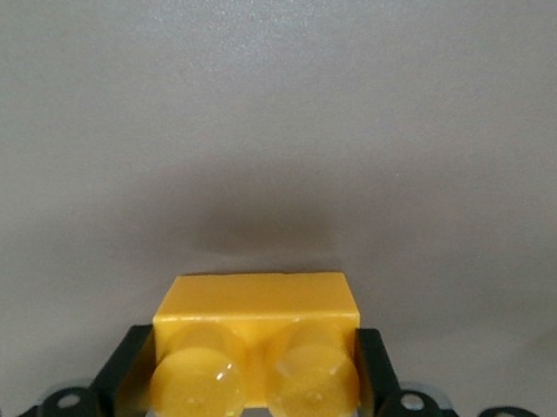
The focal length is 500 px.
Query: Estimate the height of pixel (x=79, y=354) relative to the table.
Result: Around 0.000 m.
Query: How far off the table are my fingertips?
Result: Around 0.024 m.
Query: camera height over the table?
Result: Around 0.179 m.
